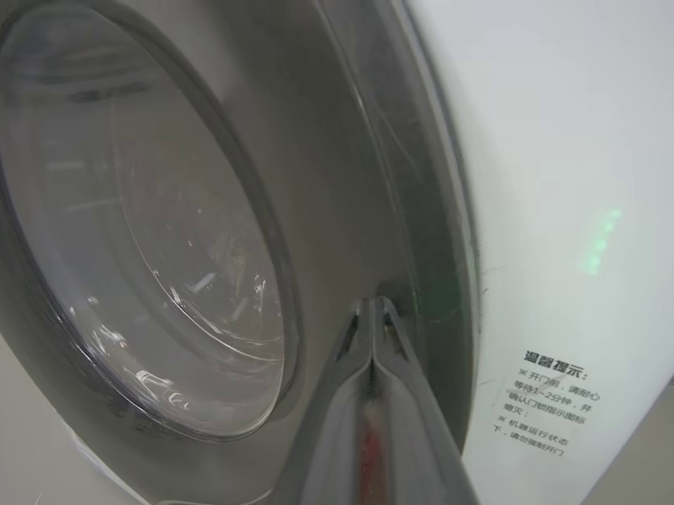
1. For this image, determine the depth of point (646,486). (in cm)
49.7
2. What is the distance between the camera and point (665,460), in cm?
53.4
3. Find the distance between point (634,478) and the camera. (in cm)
51.1
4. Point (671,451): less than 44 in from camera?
Yep.
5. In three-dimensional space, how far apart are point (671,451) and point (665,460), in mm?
29
